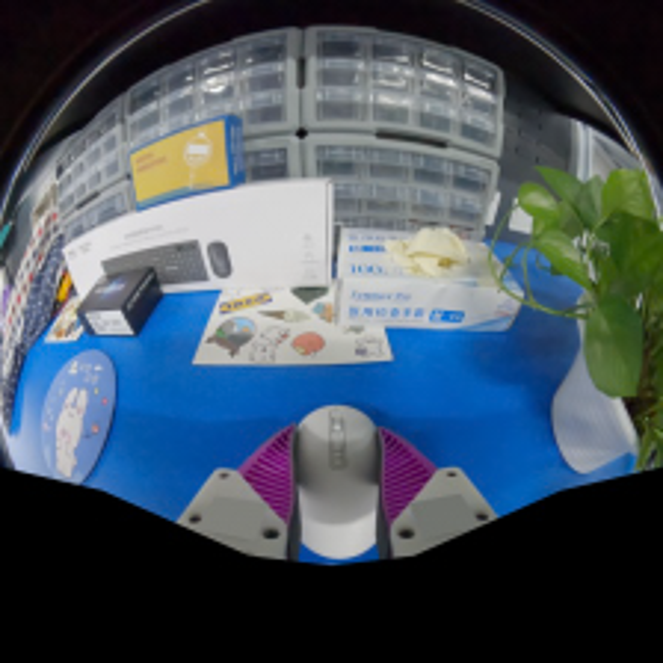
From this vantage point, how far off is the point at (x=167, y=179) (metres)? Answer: 0.219 metres
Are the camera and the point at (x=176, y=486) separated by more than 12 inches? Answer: no
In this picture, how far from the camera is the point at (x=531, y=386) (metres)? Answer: 0.218 metres
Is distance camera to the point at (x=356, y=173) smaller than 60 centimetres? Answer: yes
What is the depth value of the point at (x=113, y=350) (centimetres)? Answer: 25.5 centimetres
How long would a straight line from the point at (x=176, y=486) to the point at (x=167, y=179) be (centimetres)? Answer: 32.3 centimetres
